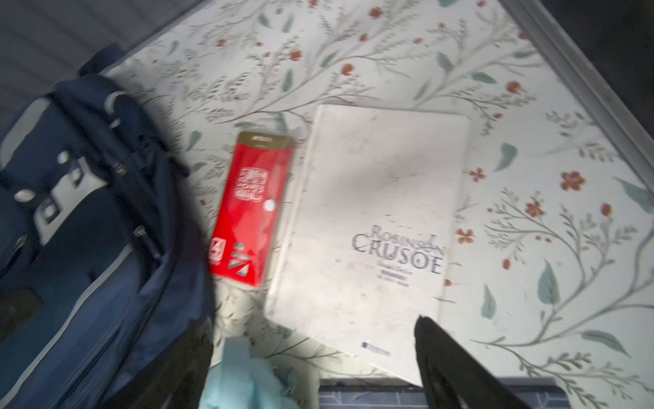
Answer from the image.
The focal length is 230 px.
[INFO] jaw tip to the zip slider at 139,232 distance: 23.8 cm
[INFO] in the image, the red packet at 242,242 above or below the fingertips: Above
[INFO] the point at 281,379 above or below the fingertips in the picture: Below
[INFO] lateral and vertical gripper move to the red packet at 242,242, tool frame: Left: 8.0 cm and down: 6.9 cm
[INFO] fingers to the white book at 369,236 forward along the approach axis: 11.7 cm
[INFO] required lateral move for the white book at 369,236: Right
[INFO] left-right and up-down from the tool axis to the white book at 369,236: Right: 5.3 cm and down: 4.0 cm
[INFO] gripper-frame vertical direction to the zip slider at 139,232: Down
